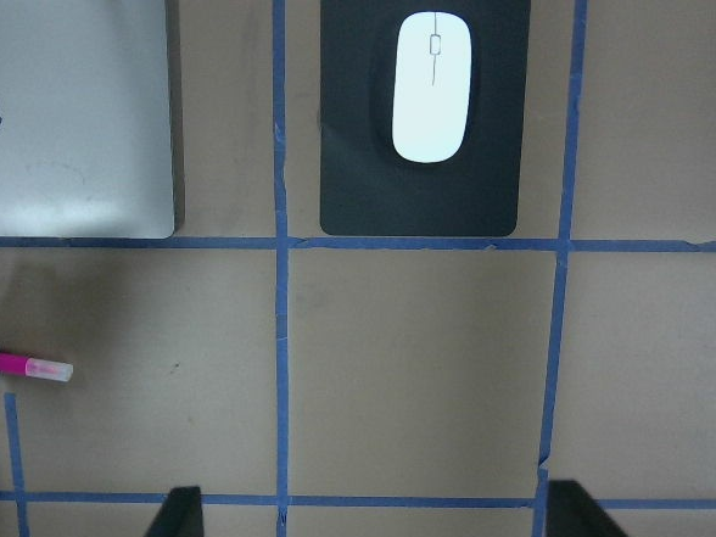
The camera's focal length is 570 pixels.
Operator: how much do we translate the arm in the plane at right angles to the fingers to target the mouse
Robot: 6.7 centimeters right; 19.5 centimeters up
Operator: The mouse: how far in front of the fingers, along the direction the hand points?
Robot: 30.0 centimeters
